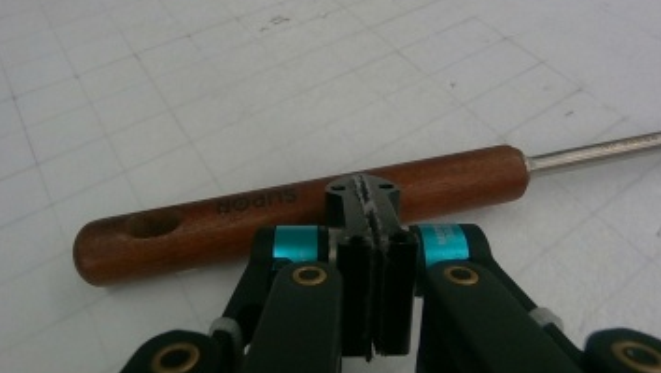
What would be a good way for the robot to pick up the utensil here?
Open the jaws and close them around the middle of the wooden handle.

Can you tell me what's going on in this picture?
A black robotic gripper with teal bands is in front of a tool with a brown wooden handle and a metal shaft, lying on a pale surface marked with grid lines.

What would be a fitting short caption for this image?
Robot gripper by a wooden-handled tool

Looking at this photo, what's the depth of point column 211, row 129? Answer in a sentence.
In camera coordinates, point column 211, row 129 has a depth of 147 mm.

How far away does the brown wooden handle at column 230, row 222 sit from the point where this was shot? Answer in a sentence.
Looking through the camera, the brown wooden handle at column 230, row 222 is about 103 mm away.

